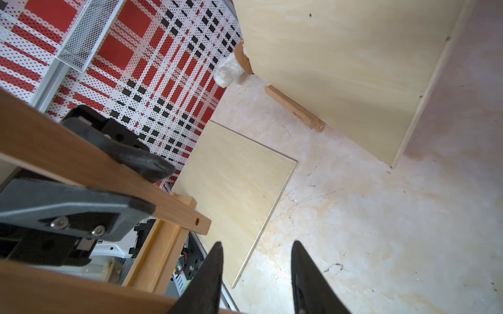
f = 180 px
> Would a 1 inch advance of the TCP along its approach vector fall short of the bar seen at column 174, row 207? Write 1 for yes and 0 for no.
1
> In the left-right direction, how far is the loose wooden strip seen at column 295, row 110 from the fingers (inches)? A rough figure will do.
3 inches right
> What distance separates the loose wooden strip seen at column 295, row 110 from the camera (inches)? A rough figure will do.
15 inches
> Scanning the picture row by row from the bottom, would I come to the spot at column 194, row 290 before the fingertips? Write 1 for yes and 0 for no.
1
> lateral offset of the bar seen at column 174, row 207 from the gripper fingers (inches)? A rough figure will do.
3 inches left
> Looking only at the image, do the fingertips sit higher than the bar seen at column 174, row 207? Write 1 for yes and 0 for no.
0
